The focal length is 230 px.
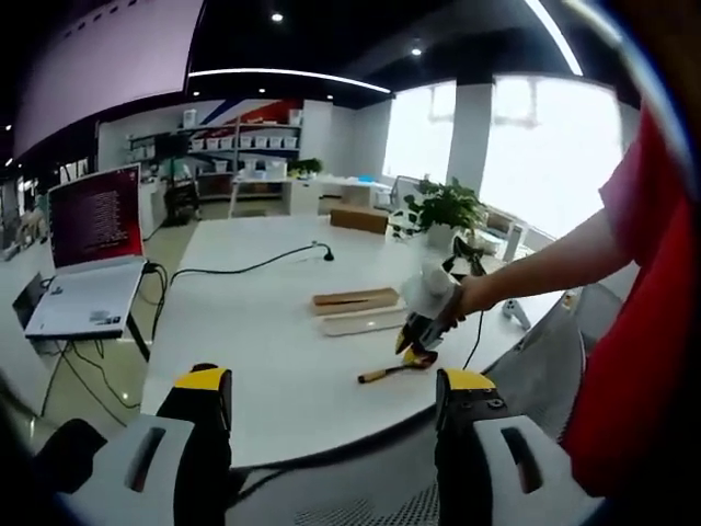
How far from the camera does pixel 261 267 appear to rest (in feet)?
2.362

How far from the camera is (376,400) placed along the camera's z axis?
351 mm

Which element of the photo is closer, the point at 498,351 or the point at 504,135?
the point at 498,351

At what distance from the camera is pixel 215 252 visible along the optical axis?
0.774 m

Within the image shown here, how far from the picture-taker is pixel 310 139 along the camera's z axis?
533.9 centimetres

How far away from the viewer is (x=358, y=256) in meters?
0.885

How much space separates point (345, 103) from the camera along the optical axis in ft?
17.193

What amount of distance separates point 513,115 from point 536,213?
127.4cm

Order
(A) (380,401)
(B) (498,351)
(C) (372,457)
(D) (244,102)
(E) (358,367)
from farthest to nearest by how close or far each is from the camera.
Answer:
(D) (244,102)
(B) (498,351)
(E) (358,367)
(A) (380,401)
(C) (372,457)

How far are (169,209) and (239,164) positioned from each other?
223.1cm

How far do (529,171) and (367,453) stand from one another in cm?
293.2

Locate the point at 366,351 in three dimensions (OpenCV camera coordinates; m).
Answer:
(0.047, 0.178, 0.459)

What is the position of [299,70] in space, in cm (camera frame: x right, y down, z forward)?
(-84.3, -370.0, 318.1)

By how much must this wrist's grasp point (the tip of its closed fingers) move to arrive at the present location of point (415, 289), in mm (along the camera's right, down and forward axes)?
(104, -16, 191)

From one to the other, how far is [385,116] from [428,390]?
5.459m

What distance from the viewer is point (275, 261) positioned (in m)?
0.773

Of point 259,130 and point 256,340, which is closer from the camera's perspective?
point 256,340

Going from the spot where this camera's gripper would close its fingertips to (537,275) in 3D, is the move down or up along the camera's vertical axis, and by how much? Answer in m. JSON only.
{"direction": "up", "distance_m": 0.036}

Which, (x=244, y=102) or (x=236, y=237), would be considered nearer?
(x=236, y=237)

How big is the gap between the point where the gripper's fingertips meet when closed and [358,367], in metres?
0.330

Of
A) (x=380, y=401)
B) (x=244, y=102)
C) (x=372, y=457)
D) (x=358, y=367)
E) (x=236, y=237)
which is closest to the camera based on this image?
(x=372, y=457)

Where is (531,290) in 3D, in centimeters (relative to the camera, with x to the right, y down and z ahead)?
(27.4, 3.7, 25.4)

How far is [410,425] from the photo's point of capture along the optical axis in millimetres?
318

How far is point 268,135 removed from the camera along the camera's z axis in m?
4.926

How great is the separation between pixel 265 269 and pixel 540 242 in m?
2.589

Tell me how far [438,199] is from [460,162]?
2298 mm

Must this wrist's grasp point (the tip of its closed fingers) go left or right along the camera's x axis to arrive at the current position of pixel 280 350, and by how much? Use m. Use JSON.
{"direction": "left", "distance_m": 0.124}
